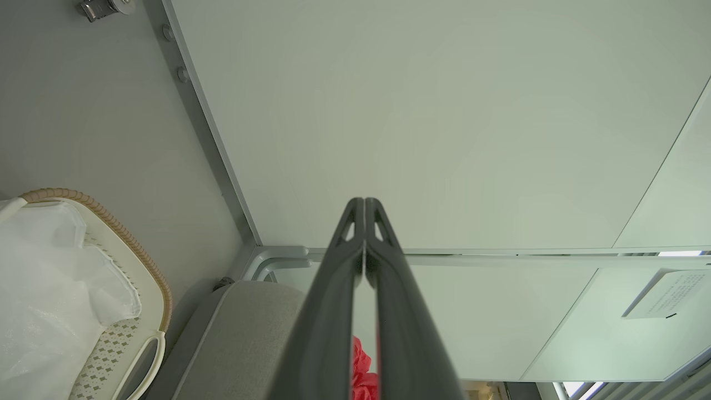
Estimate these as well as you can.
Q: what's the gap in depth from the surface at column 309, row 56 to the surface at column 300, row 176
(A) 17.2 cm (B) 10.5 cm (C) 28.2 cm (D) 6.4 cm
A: (A)
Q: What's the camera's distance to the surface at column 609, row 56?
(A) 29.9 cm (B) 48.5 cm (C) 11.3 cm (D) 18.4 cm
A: (B)
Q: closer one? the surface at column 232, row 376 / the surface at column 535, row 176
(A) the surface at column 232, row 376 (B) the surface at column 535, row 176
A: (A)
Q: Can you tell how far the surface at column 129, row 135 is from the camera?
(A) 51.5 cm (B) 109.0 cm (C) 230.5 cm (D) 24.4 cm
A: (A)
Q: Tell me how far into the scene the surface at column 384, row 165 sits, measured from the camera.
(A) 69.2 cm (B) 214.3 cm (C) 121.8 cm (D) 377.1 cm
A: (A)
